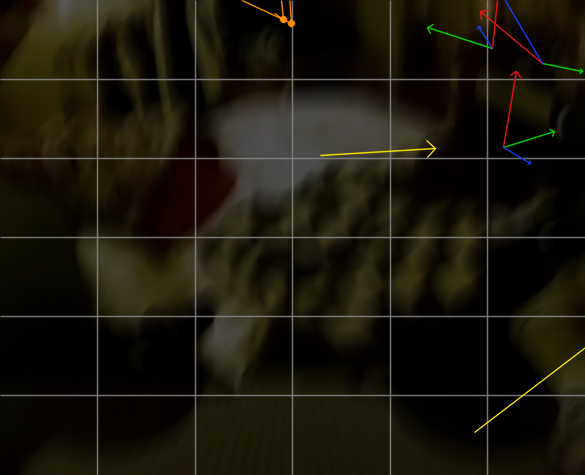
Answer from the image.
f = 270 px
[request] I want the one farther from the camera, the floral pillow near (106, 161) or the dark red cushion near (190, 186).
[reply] The dark red cushion.
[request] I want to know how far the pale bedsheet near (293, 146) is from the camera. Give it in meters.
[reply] 0.769 meters.
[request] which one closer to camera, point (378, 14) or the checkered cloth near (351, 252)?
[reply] The checkered cloth near (351, 252).
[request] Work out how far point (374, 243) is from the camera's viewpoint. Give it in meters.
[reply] 0.411 meters.
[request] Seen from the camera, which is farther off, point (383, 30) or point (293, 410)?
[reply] Point (383, 30).
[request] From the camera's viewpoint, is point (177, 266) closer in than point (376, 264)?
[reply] No.
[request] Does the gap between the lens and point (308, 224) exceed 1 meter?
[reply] No.
